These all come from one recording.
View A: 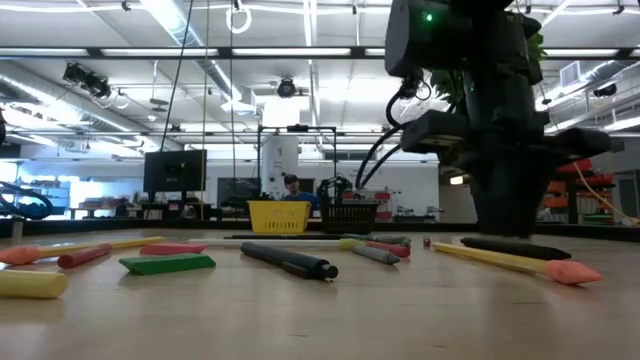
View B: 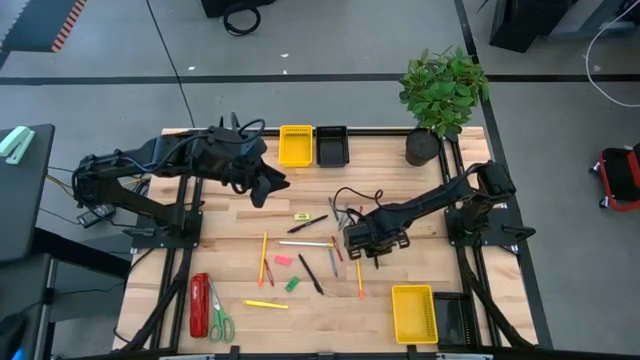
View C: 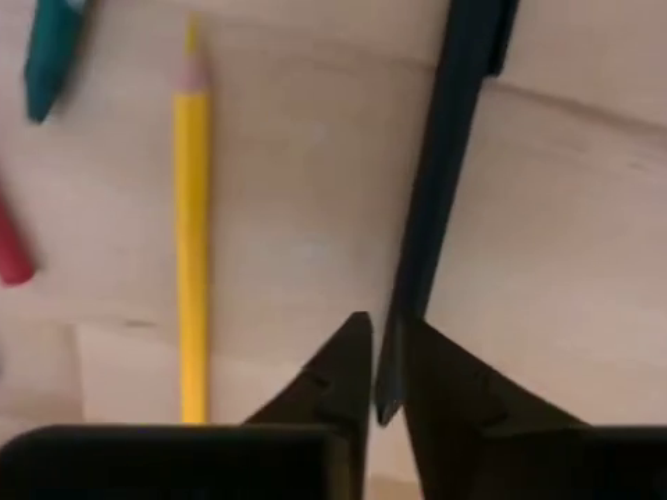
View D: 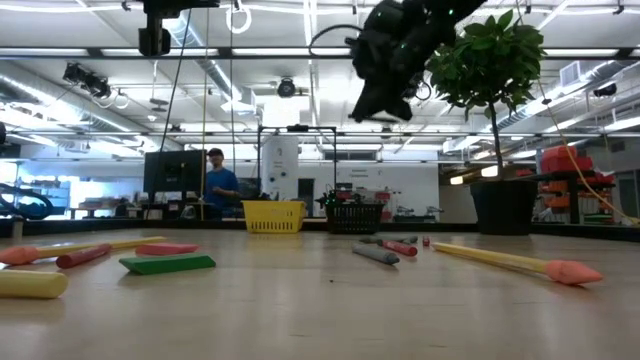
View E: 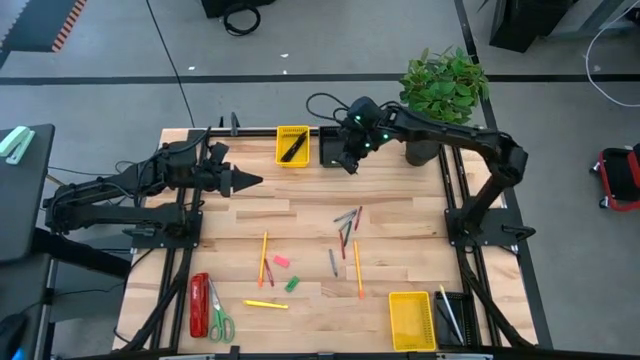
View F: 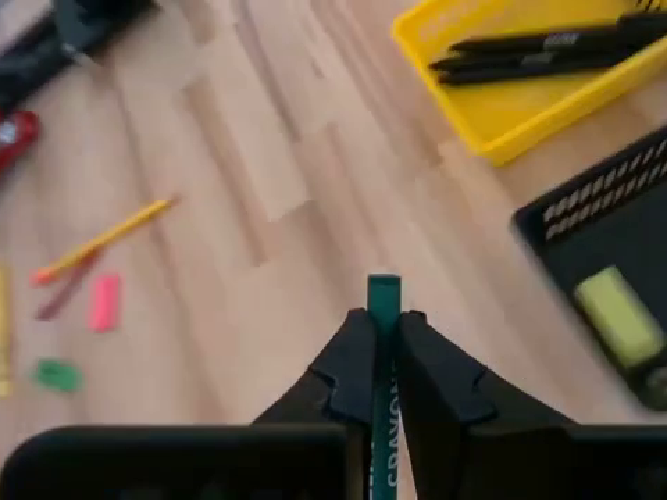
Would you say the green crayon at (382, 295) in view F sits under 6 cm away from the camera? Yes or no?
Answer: No.
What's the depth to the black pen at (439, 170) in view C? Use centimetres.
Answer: 10.3 cm.
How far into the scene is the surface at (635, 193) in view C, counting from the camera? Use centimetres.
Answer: 10.5 cm.
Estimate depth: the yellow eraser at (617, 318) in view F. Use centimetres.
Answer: 23.8 cm.
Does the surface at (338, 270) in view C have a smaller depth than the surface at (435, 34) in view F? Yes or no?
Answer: Yes.
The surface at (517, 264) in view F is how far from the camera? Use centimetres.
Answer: 27.6 cm.
